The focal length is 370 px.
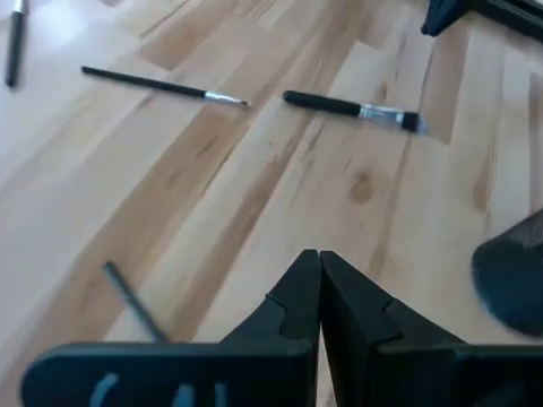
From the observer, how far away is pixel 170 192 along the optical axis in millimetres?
268

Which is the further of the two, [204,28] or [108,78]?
[204,28]

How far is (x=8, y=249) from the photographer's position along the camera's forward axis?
227 millimetres

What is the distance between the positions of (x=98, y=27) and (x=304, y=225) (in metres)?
0.264

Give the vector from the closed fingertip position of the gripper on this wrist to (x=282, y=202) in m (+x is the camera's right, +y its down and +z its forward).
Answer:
(-0.007, -0.021, 0.173)

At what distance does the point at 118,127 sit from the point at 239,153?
0.311ft

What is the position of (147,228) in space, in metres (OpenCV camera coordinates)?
(-0.083, 0.017, 0.250)

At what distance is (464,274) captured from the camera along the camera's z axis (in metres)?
0.279

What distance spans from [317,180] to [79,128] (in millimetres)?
186

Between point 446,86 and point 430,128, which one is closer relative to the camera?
point 430,128

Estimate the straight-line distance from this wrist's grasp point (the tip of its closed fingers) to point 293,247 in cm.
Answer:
15.5

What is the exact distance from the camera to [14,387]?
0.192m

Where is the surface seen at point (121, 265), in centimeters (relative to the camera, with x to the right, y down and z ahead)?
(-9.4, 3.9, 23.4)

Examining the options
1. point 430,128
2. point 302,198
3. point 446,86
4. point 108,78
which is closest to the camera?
point 302,198

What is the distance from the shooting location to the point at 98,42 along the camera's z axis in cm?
33.3

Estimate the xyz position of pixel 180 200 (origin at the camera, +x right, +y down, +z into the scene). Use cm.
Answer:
(-6.5, -0.2, 26.6)

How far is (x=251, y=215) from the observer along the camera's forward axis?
0.888ft

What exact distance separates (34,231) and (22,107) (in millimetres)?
107

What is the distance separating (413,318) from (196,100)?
11.47 inches

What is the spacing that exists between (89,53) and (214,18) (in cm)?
13.1

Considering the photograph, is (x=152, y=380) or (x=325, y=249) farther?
(x=325, y=249)

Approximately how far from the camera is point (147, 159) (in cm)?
27.9

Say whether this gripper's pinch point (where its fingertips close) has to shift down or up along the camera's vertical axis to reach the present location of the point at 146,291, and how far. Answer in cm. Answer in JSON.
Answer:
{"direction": "down", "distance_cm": 3.4}

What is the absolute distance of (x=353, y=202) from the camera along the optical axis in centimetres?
29.5

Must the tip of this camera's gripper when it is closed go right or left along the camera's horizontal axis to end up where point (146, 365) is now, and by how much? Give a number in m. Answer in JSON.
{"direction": "left", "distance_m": 0.028}

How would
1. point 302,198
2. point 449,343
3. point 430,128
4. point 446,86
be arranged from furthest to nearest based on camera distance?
point 446,86, point 430,128, point 302,198, point 449,343

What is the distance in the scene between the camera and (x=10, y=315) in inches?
8.21
